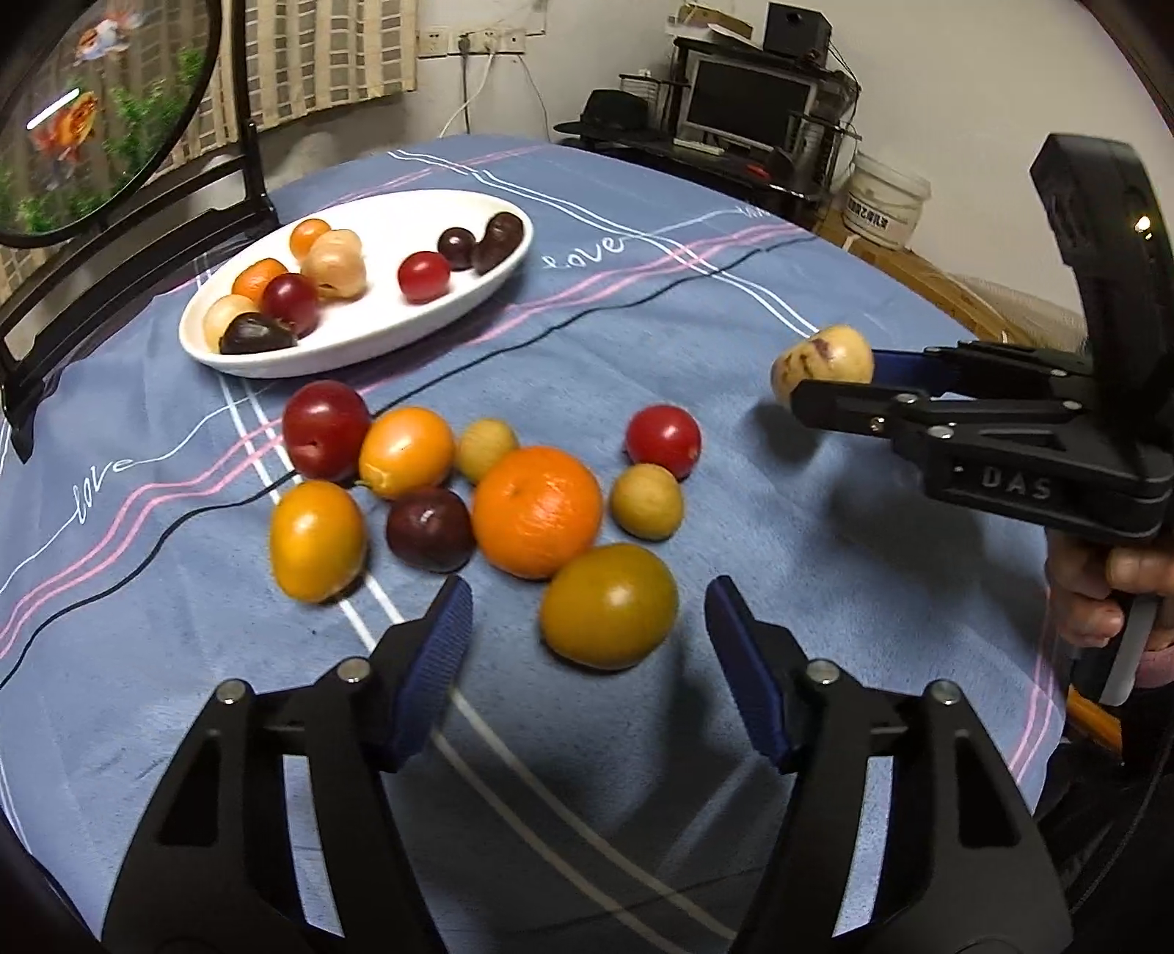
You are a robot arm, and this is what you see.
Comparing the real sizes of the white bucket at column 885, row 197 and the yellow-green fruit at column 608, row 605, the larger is the white bucket.
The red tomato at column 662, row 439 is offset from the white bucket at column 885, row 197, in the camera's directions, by 822 mm left, 753 mm down and 733 mm back.
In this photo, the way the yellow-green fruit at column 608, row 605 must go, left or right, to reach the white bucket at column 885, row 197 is right.
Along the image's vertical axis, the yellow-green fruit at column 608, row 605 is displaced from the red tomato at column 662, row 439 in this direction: down.
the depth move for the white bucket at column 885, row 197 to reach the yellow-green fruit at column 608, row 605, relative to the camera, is closer
